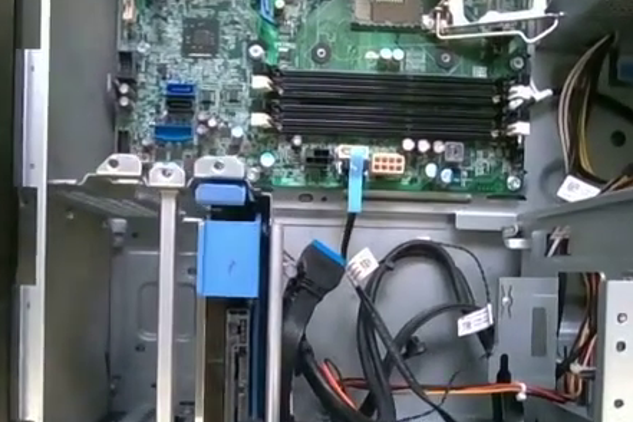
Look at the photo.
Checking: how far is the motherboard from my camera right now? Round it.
About 13 inches.
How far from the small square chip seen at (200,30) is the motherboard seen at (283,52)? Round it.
2 inches
